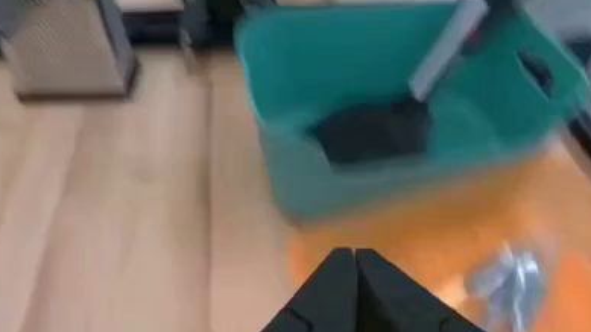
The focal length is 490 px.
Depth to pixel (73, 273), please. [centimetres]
39.4
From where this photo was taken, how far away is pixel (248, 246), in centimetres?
41.3
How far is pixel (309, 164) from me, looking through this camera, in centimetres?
35.8
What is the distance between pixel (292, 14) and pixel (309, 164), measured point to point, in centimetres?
16.5
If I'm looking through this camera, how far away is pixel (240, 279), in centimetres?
39.1
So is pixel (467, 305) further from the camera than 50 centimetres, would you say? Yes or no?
no
